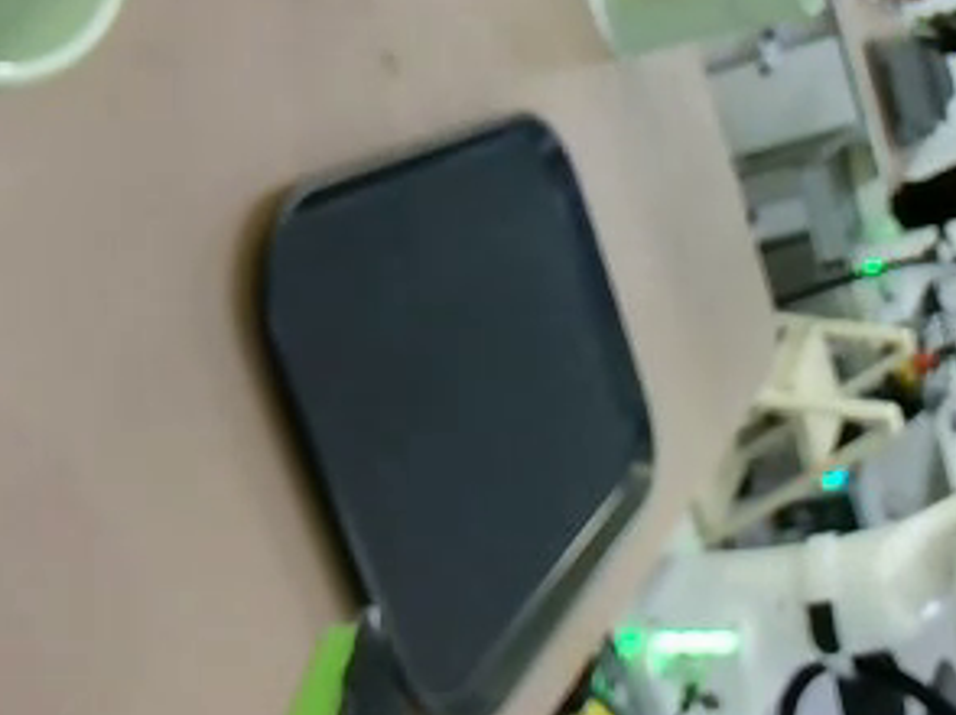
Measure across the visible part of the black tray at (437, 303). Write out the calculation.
True span ≈ 26.1 cm
Opposite edges: (388, 162), (542, 639)
Apparent span = √((542 - 388)² + (639 - 162)²) = 501 px
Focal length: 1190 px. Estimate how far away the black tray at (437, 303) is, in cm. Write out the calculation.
Depth = focal length · true span / apparent span = 1190 · 26.1 / 501 = 62.0 cm
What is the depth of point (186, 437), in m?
0.42
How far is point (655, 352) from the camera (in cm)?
86.4
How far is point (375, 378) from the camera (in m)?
0.54
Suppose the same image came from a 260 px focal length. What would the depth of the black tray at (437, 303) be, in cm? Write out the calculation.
Depth = focal length · true span / apparent span = 260 · 26.1 / 501 = 13.5 cm
